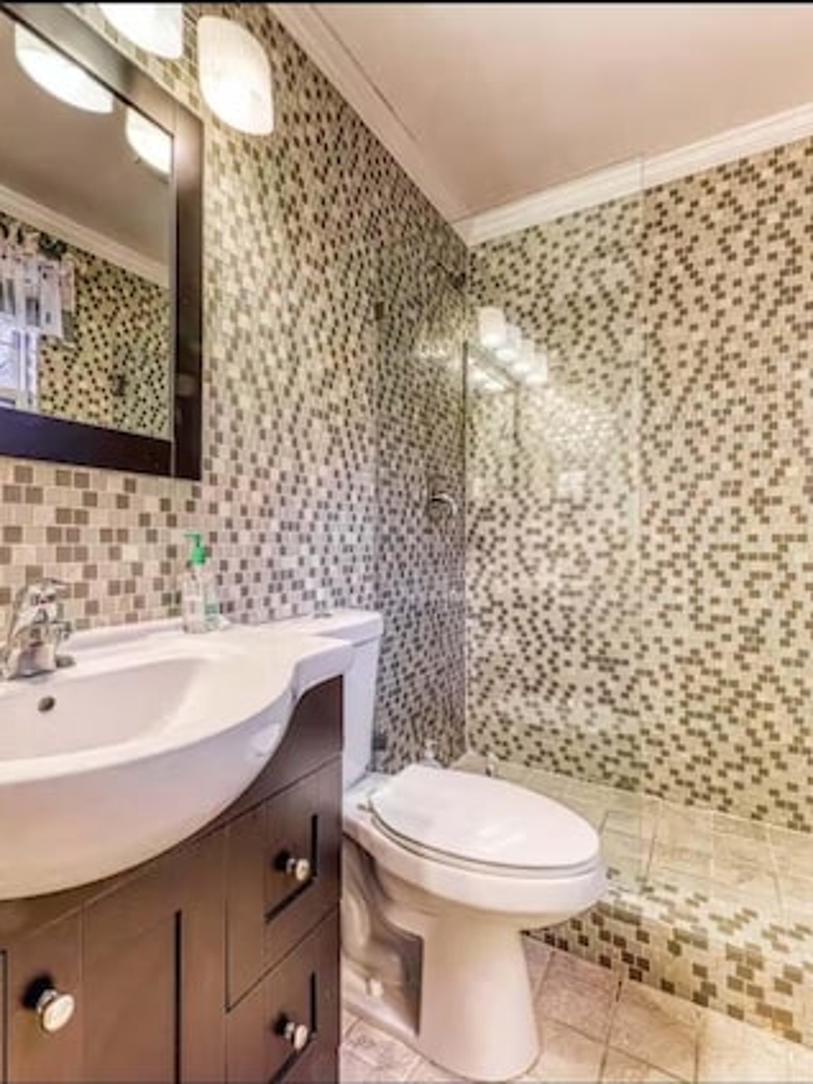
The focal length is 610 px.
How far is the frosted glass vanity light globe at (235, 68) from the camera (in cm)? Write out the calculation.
Opposite edges: (233, 20), (238, 132)
Actual size ≈ 15.6 cm
Apparent size = √((238 - 233)² + (132 - 20)²) = 112 px
Depth = focal length × actual size / apparent size = 610 × 15.6 / 112 = 85.0 cm
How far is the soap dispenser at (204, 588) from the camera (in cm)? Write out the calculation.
Opposite edges: (191, 531), (203, 632)
Actual size ≈ 19.2 cm
Apparent size = √((203 - 191)² + (632 - 531)²) = 102 px
Depth = focal length × actual size / apparent size = 610 × 19.2 / 102 = 114.8 cm
